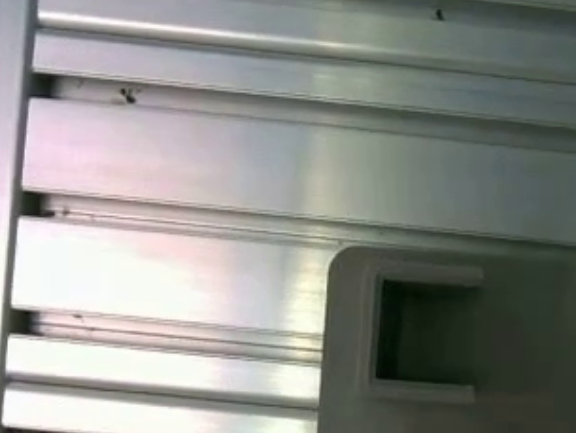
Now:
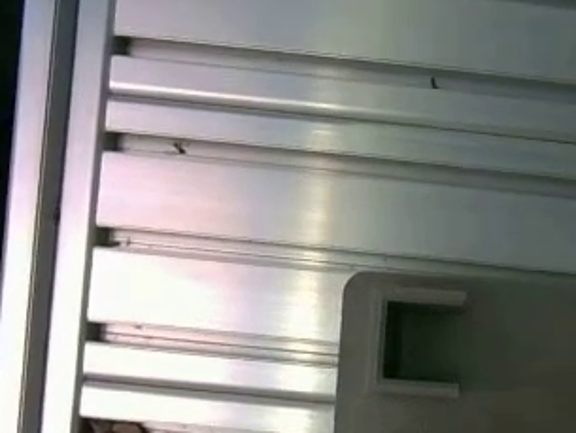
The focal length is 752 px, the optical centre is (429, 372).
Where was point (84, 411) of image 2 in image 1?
[7, 419]
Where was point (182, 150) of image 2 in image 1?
[132, 98]
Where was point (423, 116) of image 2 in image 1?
[430, 55]
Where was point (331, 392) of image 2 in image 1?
[314, 396]
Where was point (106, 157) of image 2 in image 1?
[35, 105]
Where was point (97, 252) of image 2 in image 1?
[24, 222]
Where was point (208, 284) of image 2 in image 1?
[163, 262]
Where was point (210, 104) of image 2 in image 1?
[166, 40]
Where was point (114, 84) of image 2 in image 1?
[43, 14]
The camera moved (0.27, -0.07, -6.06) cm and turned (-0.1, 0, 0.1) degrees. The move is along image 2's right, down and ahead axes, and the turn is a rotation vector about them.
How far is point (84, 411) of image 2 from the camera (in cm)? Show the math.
In image 1: (7, 419)
Lens distortion: small
Corrected for the turn = (7, 419) rotated by (0.1, 0, -0.1) degrees = (7, 418)
Shift in x = 7 - 84 = -77 px
Pixels from centre = 7 - 429 = -422 px
Depth = (focal length * move right - pixels from centre * move ahead) / shift = (752 * 0.27 - (-422) * (-6.06)) / (-77) = (203.04 - 2557.32) / (-77) = -2354.28 / (-77) = 30.6 cm
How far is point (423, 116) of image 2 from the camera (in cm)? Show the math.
In image 1: (430, 55)
Lens distortion: small
Corrected for the turn = (430, 55) rotated by (0.1, 0, -0.1) degrees = (429, 53)
Shift in y = 53 - 116 = -63 px
Pixels from centre = 53 - 372 = -319 px
Depth = (focal length * move down - pixels from centre * move ahead) / shift = (752 * (-0.07) - (-319) * (-6.06)) / (-63) = (-52.64 - 1933.14) / (-63) = -1985.78 / (-63) = 31.5 cm
